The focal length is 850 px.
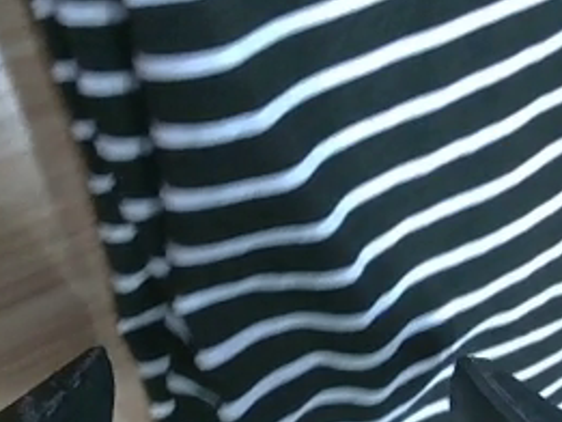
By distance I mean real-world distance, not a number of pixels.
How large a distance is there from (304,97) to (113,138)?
2.9 cm

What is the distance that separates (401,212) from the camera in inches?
5.83

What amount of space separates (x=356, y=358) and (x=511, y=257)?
4.1 centimetres

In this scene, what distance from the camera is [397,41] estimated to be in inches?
5.48

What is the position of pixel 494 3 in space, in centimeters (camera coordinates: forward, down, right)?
(14.9, -3.6, 3.7)

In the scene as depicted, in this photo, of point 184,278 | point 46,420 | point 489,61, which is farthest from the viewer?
point 489,61

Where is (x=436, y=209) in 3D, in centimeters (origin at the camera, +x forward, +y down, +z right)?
(15.3, 0.0, 2.8)

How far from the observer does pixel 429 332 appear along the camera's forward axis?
0.518 ft

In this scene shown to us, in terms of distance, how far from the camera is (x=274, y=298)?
0.448 feet

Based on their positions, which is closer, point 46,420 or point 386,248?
point 46,420

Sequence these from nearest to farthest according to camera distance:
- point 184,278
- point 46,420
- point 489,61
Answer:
point 46,420
point 184,278
point 489,61

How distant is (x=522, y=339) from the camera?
0.176 meters

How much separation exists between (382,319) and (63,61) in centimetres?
6.9

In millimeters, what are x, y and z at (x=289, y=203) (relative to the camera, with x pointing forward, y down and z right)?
(132, -1, 1)

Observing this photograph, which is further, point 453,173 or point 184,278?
point 453,173

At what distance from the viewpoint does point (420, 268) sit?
153mm

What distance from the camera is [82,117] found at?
0.449 feet

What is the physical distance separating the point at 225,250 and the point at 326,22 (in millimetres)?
38

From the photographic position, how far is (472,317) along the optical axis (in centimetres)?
16.4

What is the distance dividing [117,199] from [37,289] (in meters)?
0.022

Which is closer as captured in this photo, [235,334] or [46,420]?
[46,420]

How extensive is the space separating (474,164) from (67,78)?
0.073 metres

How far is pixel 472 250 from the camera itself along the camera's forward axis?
160 mm
